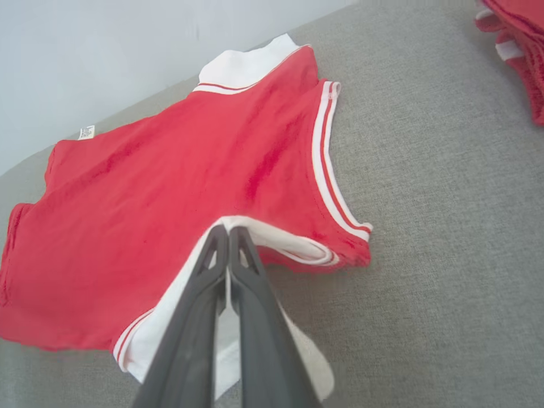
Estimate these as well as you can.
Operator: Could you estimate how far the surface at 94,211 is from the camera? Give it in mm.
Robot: 299
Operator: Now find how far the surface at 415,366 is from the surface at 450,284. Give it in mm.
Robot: 54
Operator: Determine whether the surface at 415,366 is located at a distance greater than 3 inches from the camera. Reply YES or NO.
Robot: YES
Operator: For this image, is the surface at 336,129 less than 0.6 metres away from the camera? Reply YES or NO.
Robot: YES
